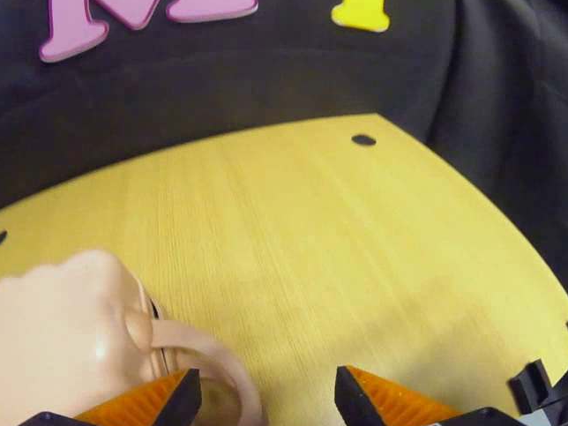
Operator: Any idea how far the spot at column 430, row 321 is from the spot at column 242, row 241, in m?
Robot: about 0.284m
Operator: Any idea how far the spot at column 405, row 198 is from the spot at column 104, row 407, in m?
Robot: about 0.507m
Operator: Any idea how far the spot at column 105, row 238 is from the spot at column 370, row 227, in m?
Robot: about 0.425m
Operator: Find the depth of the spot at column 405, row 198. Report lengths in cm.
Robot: about 47.0cm
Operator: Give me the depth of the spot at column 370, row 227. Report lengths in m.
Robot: about 0.413m
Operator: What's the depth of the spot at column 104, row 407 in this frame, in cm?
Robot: about 7.1cm
